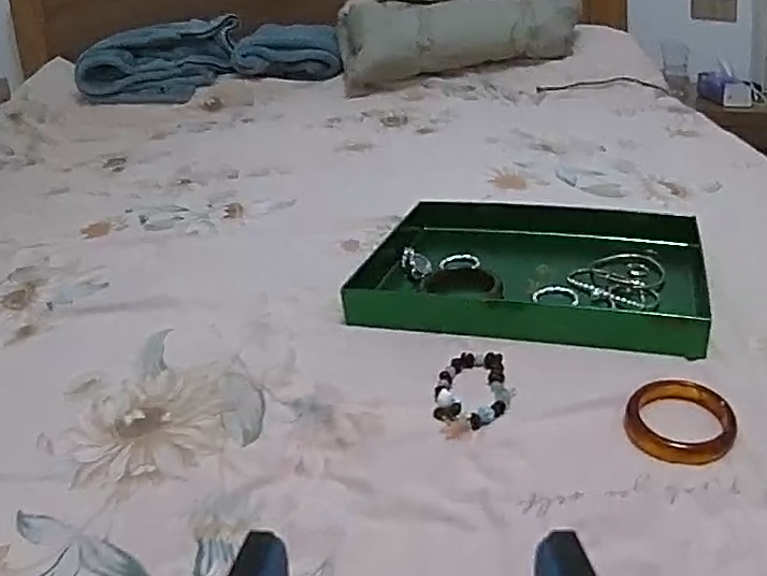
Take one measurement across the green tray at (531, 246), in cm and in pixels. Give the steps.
Real size ≈ 31.5 cm
Opposite edges: (370, 255), (708, 289)
Size in the image = √((708 − 370)² + (289 − 255)²) = 340 px
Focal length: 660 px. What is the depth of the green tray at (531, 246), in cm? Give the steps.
Depth = focal length × real size ÷ size in the image = 660 × 31.5 ÷ 340 = 61.1 cm
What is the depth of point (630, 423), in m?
0.409
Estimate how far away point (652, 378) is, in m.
0.456
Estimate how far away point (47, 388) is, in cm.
50.8
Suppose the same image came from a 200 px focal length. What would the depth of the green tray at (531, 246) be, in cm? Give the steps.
Depth = focal length × real size ÷ size in the image = 200 × 31.5 ÷ 340 = 18.5 cm
